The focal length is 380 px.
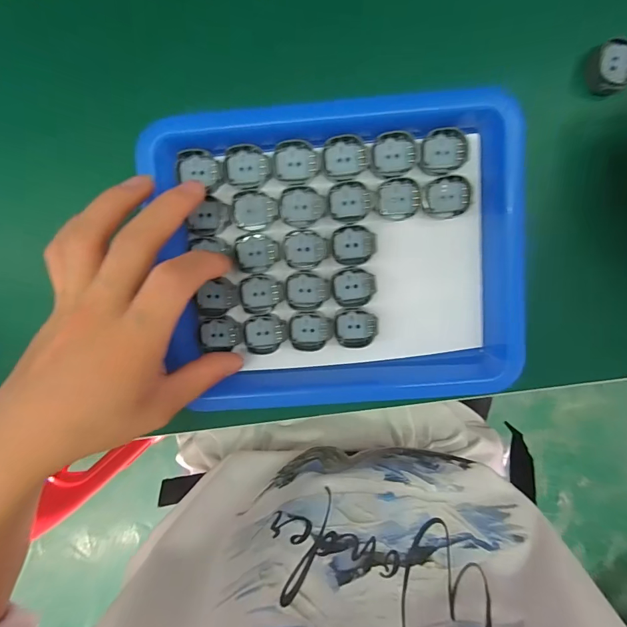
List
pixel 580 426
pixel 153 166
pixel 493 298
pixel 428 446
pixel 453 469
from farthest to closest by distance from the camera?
pixel 580 426
pixel 428 446
pixel 453 469
pixel 493 298
pixel 153 166

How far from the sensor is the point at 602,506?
108.5cm

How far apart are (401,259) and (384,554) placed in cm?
17.7

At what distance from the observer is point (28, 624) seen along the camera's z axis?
0.906ft

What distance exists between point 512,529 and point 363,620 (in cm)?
11.8

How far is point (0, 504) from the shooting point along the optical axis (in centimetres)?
19.1

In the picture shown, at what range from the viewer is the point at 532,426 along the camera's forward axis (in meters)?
1.066

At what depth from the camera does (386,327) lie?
255mm

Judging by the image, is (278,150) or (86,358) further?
(278,150)

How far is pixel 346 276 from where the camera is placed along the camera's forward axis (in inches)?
9.31

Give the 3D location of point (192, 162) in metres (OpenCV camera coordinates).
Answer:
(-0.073, -0.092, 0.225)

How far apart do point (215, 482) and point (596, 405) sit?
110.9 cm

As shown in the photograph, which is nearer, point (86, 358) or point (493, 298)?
point (86, 358)

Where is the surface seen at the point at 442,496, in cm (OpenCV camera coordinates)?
(8.7, 12.3, 26.1)

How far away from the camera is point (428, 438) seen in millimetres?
345

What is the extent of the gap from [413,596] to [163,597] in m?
0.136

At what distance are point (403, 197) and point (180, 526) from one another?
0.259 metres

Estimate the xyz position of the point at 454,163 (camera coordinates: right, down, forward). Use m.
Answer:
(0.084, -0.090, 0.220)

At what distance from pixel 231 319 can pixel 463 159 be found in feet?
0.574

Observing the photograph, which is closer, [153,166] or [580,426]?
[153,166]

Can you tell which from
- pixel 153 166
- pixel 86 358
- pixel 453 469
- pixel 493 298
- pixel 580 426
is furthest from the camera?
pixel 580 426

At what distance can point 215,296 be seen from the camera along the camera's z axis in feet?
0.790

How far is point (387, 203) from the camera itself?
22.7 cm
